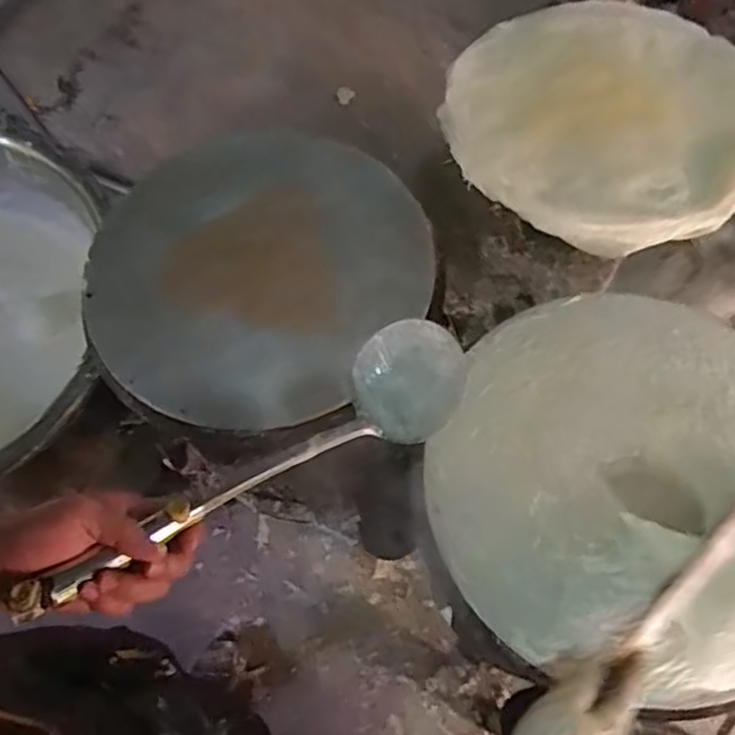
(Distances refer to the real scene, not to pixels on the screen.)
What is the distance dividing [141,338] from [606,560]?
529 millimetres

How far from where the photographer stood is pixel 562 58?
3.045ft

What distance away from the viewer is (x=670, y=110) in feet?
2.858

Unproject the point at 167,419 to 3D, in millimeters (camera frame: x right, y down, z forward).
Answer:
(-212, 55, 750)

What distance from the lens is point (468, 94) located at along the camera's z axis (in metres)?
0.895

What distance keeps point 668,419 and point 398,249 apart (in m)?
0.346

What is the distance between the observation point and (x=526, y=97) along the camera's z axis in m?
0.900

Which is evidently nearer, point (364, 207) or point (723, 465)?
point (723, 465)

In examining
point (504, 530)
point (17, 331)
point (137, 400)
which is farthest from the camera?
point (17, 331)

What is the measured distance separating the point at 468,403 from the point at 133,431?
0.666 m

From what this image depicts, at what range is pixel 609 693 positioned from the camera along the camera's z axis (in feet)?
1.789

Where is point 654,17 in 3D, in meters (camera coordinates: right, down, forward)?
(0.385, -0.470, 0.953)

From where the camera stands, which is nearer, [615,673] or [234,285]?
[615,673]

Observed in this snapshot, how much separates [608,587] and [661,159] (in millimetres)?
503

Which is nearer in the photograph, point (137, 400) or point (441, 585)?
point (441, 585)

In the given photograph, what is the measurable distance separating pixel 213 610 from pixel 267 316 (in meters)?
0.891

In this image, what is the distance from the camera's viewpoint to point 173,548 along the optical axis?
1.497 ft

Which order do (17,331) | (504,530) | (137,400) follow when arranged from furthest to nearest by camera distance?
(17,331), (137,400), (504,530)

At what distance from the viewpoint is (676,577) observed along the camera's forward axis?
24.00 inches

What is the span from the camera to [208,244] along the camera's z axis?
2.775ft

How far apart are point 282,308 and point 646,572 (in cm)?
45.7

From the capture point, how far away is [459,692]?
1338 mm

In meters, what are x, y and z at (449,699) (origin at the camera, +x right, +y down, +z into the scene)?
(0.156, 0.627, 1.342)
